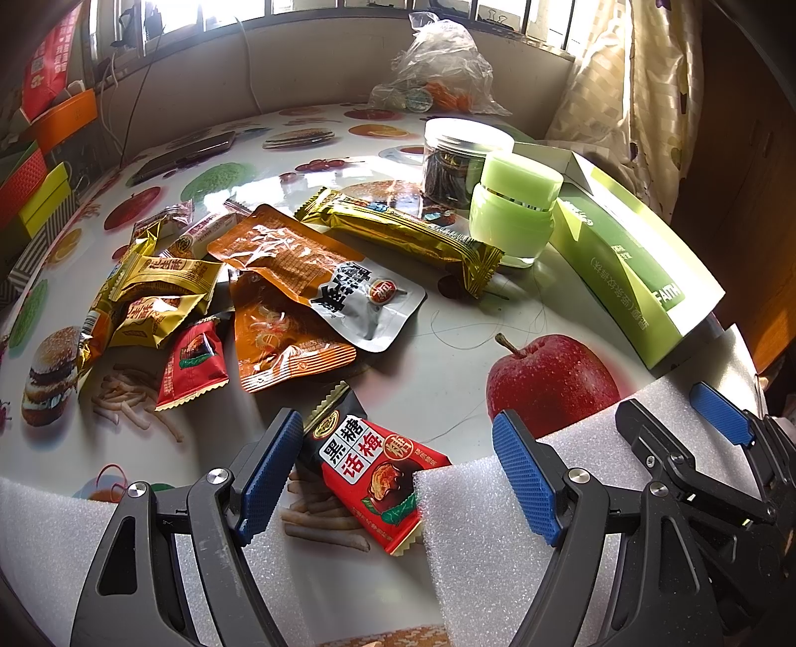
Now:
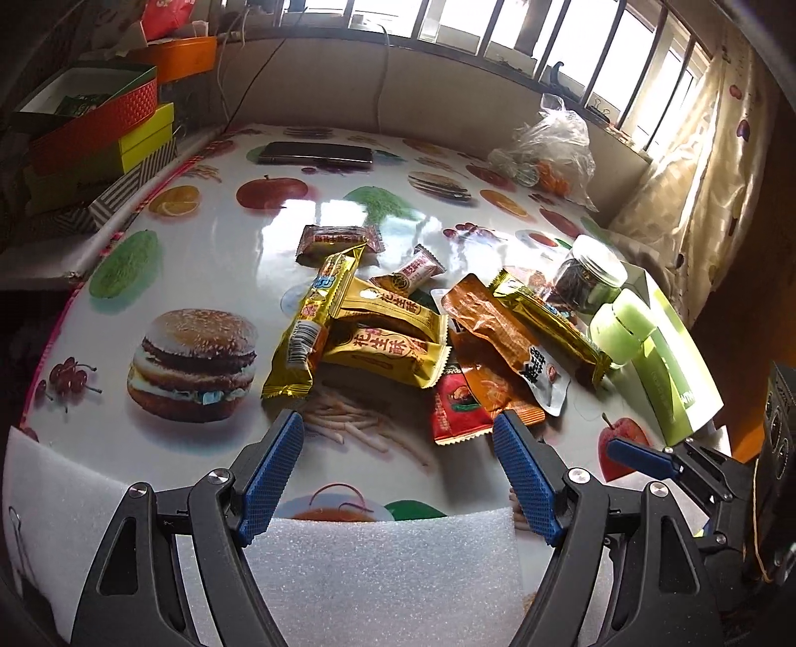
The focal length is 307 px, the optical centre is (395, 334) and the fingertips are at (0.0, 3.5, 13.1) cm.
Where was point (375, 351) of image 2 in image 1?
[130, 322]
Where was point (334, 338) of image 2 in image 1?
[119, 321]
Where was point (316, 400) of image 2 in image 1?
[107, 385]
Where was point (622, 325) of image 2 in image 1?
[497, 195]
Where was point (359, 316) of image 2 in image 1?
[130, 292]
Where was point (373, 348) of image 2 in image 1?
[130, 319]
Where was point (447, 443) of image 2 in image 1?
[166, 407]
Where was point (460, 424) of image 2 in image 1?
[185, 383]
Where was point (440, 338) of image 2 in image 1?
[210, 288]
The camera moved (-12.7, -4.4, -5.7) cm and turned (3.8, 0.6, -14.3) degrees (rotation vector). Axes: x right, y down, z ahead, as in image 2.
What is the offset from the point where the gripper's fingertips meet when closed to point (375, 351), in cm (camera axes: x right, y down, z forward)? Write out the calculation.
Match in image 1: (130, 322)
Lens distortion: too large to triangulate
Depth ≈ 17.5 cm
Right of the camera = (x − centre x) × depth / focal length = (375 − 395) × 17.5 / 307 = -1.1 cm
Down from the camera = (y − centre y) × depth / focal length = (351 − 334) × 17.5 / 307 = 1.0 cm
From the fingertips = (right, down, depth) − fingertips = (-1.1, 1.0, 17.5) − (0.0, 3.5, 13.1) = (-1.1, -2.5, 4.4) cm
Between the fingers? no
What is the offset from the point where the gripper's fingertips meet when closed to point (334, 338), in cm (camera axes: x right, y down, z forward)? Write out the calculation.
Match in image 1: (119, 321)
Lens distortion: too large to triangulate
Depth ≈ 18.6 cm
Right of the camera = (x − centre x) × depth / focal length = (334 − 395) × 18.6 / 307 = -3.7 cm
Down from the camera = (y − centre y) × depth / focal length = (338 − 334) × 18.6 / 307 = 0.2 cm
From the fingertips = (right, down, depth) − fingertips = (-3.7, 0.2, 18.6) − (0.0, 3.5, 13.1) = (-3.7, -3.3, 5.5) cm
Between the fingers? no
